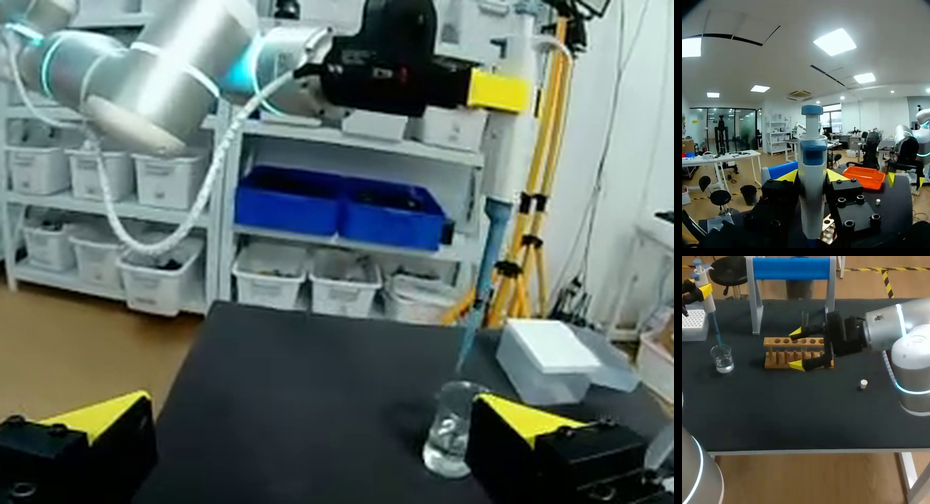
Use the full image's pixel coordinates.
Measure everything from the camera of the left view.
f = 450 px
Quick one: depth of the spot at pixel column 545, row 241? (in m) 2.42
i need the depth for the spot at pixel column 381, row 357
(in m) 0.61
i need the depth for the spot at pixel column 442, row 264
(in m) 2.36
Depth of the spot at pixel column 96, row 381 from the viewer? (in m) 1.46
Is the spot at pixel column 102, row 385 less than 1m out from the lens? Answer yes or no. No.
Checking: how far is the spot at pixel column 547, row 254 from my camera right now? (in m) 2.44
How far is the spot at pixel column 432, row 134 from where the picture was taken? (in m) 1.67
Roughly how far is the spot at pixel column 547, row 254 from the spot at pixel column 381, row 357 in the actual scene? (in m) 2.19
